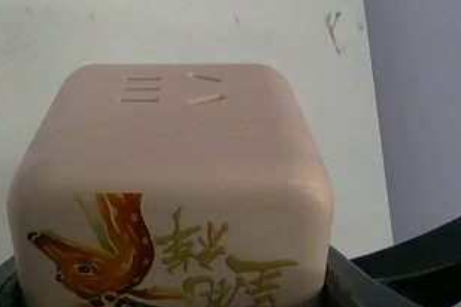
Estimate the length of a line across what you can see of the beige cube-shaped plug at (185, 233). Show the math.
Real size ≈ 5.4 cm
Edge pixels: (12, 236), (329, 232)
Size in the image = √((329 − 12)² + (236 − 232)²) = 317 px
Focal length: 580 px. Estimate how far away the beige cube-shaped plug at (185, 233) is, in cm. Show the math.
Depth = focal length × real size ÷ size in the image = 580 × 5.4 ÷ 317 = 9.9 cm
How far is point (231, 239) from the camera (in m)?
0.098
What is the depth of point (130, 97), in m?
0.118
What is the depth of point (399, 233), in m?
0.733
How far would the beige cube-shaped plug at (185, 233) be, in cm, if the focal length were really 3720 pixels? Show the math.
Depth = focal length × real size ÷ size in the image = 3720 × 5.4 ÷ 317 = 63.4 cm
